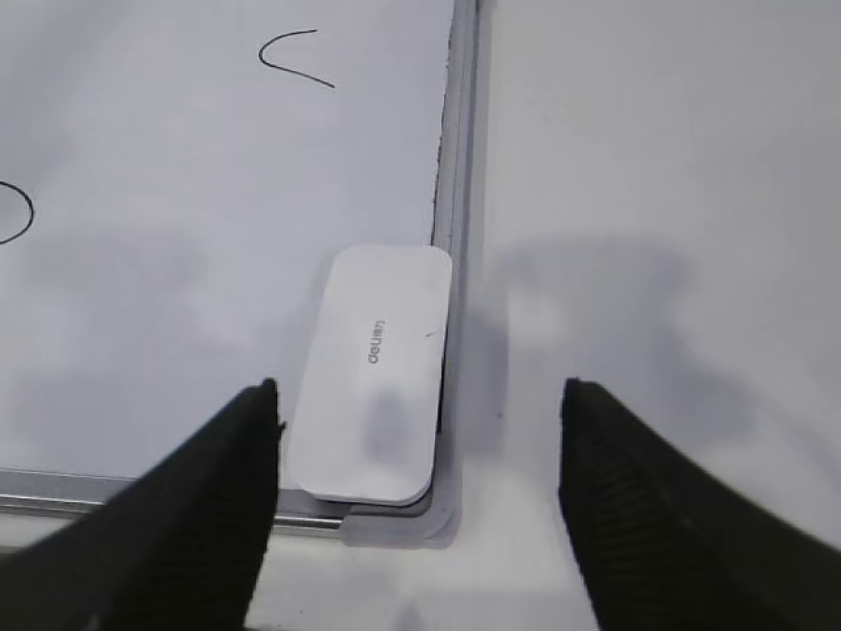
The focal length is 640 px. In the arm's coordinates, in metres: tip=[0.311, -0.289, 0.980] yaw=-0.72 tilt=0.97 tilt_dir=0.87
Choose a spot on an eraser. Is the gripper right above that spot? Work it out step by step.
Eraser: pixel (372, 391)
Spot straight below the gripper: (421, 572)
Gap right in the picture: about -0.021 m
Gap up in the picture: about 0.069 m
Picture right, in the arm's axes = (cos(yaw), sin(yaw)) = (cos(-0.72), sin(-0.72)) = (0.752, -0.659)
Picture up, in the arm's axes = (-sin(yaw), cos(yaw)) = (0.659, 0.752)
Move = gap right * picture right + gap up * picture up = -0.021 * (0.752, -0.659) + 0.069 * (0.659, 0.752) = (0.030, 0.066) m
Target = tip + move = (0.311, -0.289) + (0.030, 0.066) = (0.341, -0.223) m
Length of the move = sqrt(0.030^2 + 0.066^2) = 0.072 m
Lined up (within 0.02 m)? 0.072 >= 0.02, so no
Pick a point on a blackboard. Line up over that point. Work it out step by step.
Blackboard: pixel (159, 197)
Spot straight below the gripper: (421, 572)
Gap right in the picture: about -0.155 m
Gap up in the picture: about 0.211 m
Picture right, in the arm's axes = (cos(yaw), sin(yaw)) = (cos(-0.72), sin(-0.72)) = (0.752, -0.659)
Picture up, in the arm's axes = (-sin(yaw), cos(yaw)) = (0.659, 0.752)
Move = gap right * picture right + gap up * picture up = -0.155 * (0.752, -0.659) + 0.211 * (0.659, 0.752) = (0.022, 0.261) m
Target = tip + move = (0.311, -0.289) + (0.022, 0.261) = (0.333, -0.028) m
Length of the move = sqrt(0.022^2 + 0.261^2) = 0.262 m
Lined up already (within 0.02 m)? 0.262 >= 0.02, so no
